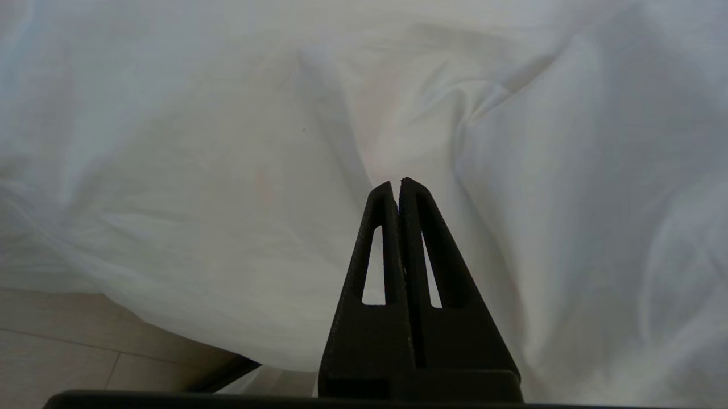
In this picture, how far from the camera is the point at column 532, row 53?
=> It's about 0.193m away.
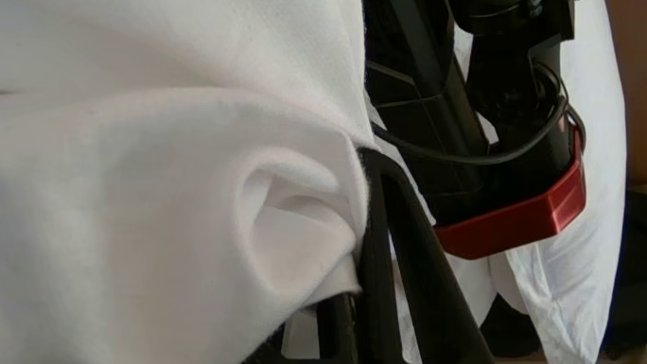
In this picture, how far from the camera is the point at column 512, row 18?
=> It's about 0.348m away.
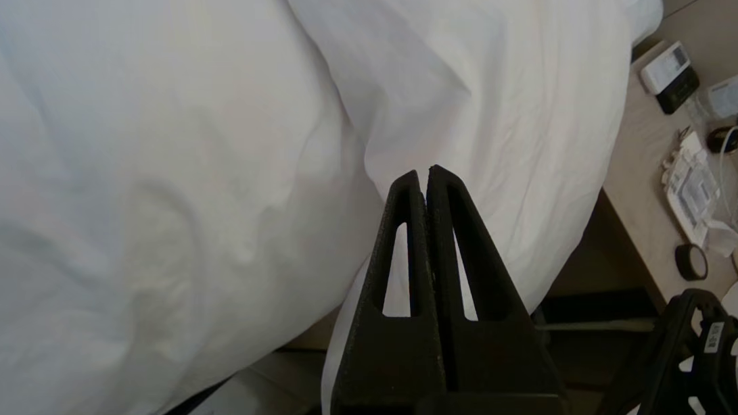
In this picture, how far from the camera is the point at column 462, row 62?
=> It's about 0.259m away.
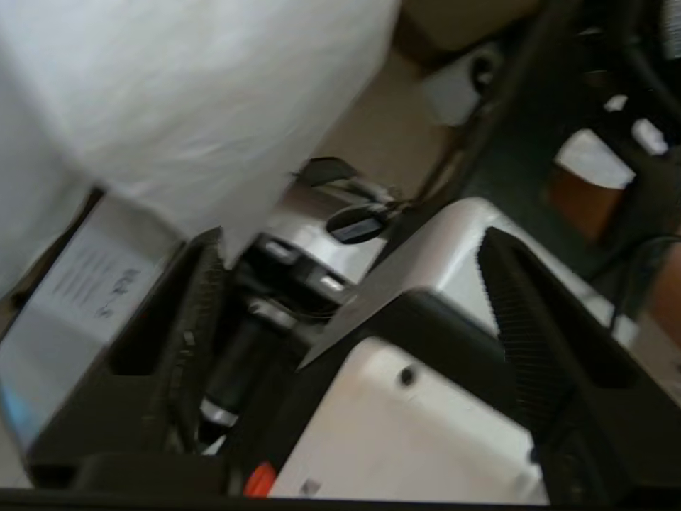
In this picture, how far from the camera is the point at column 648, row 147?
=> It's about 0.300m away.
